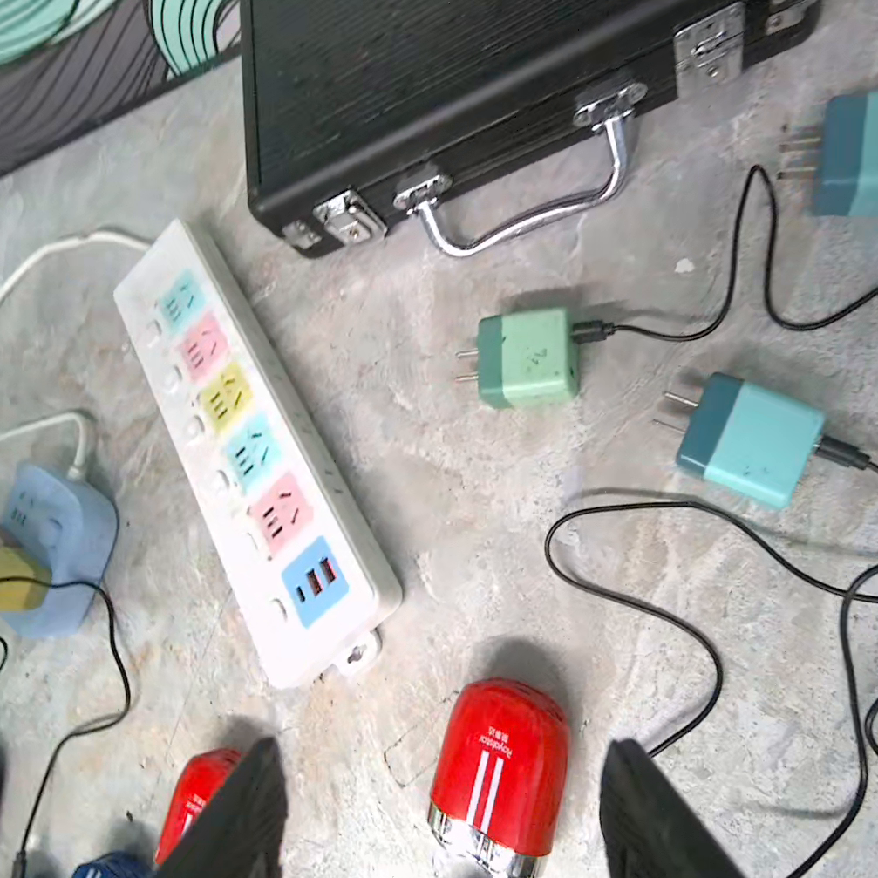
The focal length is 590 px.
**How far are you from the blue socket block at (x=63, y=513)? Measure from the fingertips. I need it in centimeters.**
40.1 cm

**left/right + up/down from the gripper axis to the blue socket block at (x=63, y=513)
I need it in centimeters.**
left 25.7 cm, then down 13.5 cm

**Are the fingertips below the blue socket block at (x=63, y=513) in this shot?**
yes

